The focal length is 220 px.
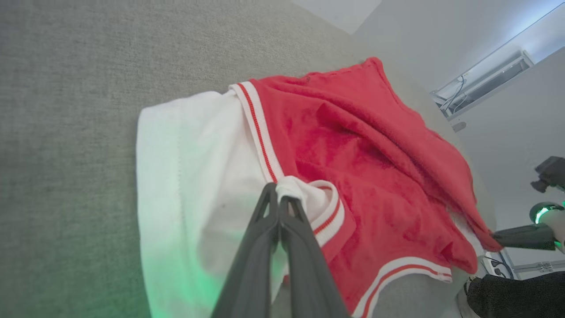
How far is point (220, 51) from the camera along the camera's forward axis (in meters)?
0.17

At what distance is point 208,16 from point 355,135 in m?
0.17

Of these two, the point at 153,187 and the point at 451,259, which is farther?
the point at 451,259

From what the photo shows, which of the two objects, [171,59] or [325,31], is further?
[325,31]

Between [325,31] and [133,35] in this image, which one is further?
[325,31]

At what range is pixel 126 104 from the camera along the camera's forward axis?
0.11 metres

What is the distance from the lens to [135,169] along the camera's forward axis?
0.10 metres

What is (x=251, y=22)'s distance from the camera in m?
0.21

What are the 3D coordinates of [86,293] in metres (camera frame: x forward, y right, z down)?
(0.080, -0.075, 0.055)

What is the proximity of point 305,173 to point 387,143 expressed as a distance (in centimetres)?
10.4

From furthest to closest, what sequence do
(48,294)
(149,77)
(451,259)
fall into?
(451,259), (149,77), (48,294)

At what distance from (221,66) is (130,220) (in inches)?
4.60

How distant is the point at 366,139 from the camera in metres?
0.21

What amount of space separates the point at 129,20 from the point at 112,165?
0.343ft

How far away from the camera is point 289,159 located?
145 millimetres

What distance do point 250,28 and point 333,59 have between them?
11.2cm

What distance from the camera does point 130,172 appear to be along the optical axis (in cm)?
10.2

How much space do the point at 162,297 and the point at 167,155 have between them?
6.3 centimetres

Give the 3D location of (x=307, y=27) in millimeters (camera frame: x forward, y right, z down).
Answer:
(268, 34, -157)

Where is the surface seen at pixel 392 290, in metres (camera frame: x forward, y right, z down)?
(0.174, 0.092, 0.113)

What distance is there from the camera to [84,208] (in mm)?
89

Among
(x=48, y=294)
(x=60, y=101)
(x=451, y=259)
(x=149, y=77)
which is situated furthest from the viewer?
(x=451, y=259)

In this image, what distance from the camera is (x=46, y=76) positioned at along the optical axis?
10.0 cm
